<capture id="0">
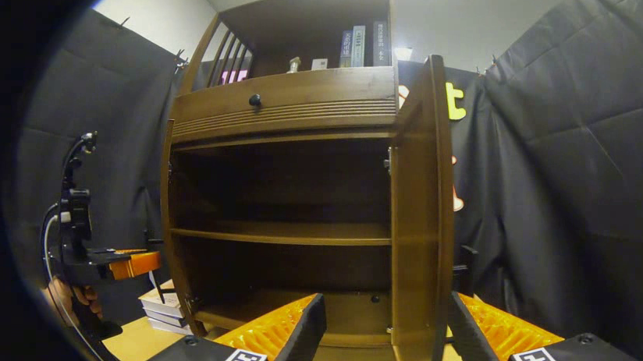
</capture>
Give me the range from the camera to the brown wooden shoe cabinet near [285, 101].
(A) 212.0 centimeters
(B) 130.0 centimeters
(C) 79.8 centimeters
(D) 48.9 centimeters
D
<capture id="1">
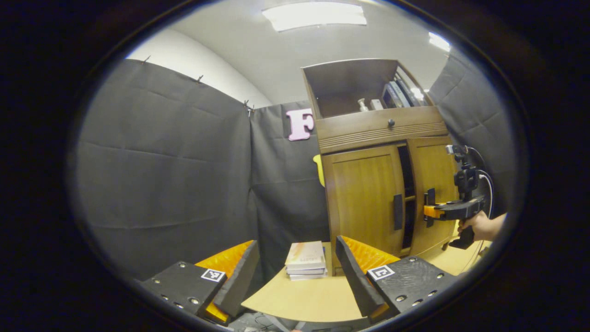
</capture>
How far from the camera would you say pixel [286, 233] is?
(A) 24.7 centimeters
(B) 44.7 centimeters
B
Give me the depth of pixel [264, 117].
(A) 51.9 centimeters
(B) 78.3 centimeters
A
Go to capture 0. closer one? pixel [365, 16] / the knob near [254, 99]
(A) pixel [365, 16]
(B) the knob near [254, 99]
B
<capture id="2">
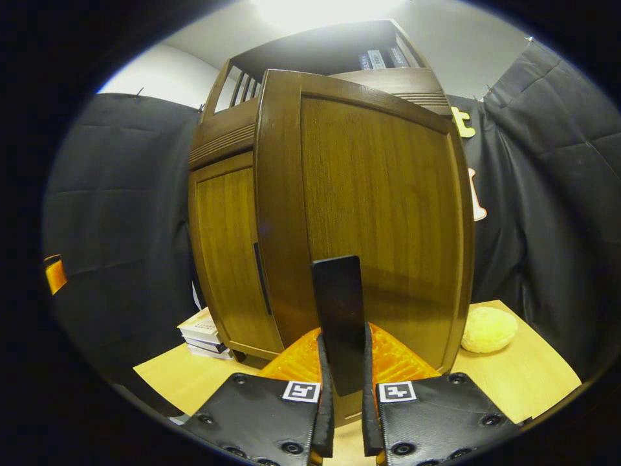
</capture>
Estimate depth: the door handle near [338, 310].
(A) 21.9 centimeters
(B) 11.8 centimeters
B
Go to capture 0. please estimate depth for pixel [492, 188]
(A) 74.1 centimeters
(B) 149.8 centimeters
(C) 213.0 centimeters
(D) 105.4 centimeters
D
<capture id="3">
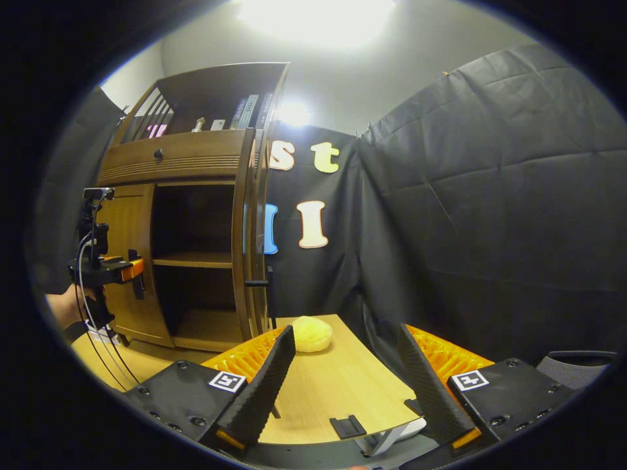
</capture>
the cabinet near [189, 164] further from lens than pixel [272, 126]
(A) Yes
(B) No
B
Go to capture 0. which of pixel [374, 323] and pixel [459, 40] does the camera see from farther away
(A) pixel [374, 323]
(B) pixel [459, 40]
B
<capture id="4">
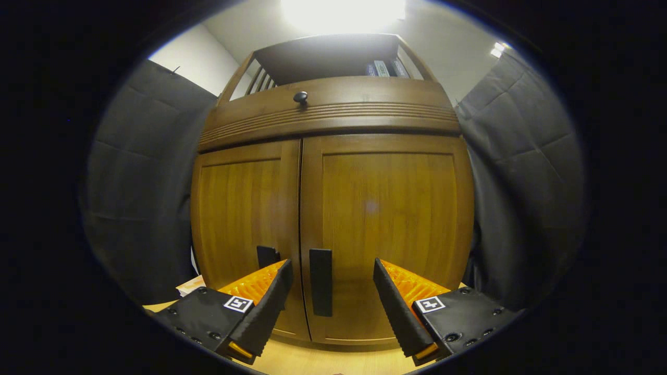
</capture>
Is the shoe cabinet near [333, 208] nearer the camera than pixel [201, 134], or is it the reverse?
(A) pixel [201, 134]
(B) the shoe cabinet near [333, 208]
B
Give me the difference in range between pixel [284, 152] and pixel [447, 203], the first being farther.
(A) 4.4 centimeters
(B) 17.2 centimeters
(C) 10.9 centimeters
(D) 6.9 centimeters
A
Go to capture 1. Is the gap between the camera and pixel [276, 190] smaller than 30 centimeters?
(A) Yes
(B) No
B
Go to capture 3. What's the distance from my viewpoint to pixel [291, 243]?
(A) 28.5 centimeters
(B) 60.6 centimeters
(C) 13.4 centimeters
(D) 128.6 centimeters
D
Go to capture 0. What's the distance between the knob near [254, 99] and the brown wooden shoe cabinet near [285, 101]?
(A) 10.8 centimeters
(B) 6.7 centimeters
B
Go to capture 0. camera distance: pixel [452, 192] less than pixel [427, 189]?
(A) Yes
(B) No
A
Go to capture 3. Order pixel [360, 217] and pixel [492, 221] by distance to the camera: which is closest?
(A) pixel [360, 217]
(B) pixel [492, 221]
B
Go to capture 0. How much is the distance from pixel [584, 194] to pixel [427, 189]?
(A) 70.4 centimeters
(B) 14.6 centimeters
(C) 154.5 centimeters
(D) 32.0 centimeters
A
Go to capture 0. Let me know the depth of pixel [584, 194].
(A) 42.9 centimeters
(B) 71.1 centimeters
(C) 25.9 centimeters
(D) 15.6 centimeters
A
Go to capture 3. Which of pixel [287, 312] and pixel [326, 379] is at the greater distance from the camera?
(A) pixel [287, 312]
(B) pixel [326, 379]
A
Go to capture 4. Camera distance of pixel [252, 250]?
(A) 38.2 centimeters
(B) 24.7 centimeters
B
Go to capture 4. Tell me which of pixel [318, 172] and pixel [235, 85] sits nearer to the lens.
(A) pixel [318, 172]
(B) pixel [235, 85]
A
